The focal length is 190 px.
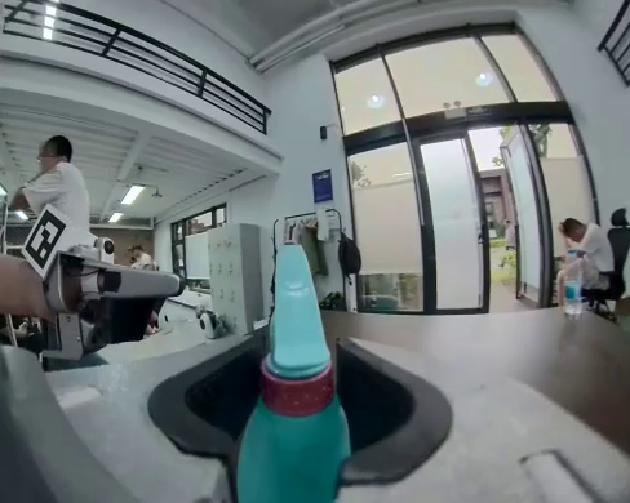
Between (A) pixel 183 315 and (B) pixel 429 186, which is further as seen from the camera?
(A) pixel 183 315

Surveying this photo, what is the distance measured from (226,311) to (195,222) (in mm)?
2720

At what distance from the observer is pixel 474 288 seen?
2.062 metres

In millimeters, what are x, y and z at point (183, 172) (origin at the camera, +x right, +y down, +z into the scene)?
(-2238, -1357, 2790)

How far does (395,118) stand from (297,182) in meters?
1.699

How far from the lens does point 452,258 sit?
2.172 m

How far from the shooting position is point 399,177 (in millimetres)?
2413

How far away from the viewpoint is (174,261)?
15.971 feet

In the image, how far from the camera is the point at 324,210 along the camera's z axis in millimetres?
2352

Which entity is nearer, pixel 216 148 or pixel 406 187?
pixel 216 148

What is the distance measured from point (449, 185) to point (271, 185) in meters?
2.551

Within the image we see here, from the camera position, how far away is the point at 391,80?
225.2cm

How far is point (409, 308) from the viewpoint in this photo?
246.0 cm

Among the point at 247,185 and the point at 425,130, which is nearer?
the point at 425,130

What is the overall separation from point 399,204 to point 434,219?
1.593ft

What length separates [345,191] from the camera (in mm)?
2570

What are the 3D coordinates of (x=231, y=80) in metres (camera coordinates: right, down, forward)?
(-1.271, -2.683, 2.284)
